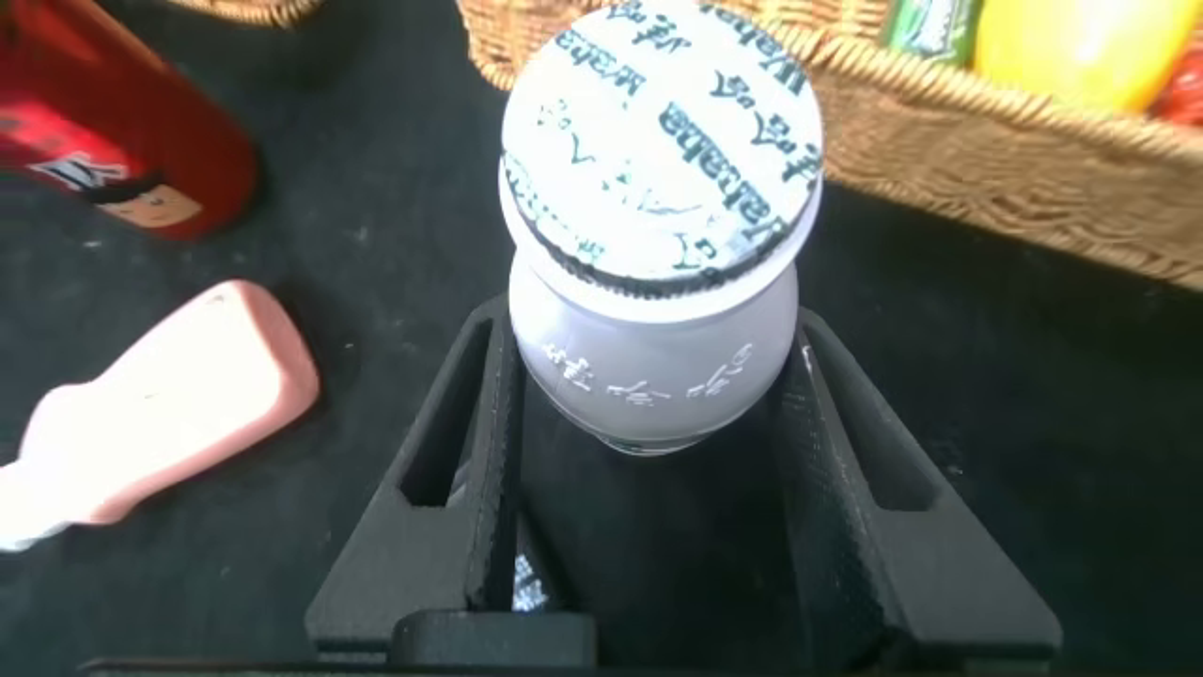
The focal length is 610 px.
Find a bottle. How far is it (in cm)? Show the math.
Location: (115, 132)
Edge pixels: (82, 195), (147, 51)
Apparent size = sqrt((147 - 82)**2 + (195 - 51)**2) = 158 px
Real size ~ 5.1 cm
Distance from the camera = focal length * real size / apparent size = 610 * 5.1 / 158 = 19.7 cm
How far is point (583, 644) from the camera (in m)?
0.065
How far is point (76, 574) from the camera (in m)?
0.221
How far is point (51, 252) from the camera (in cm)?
24.9
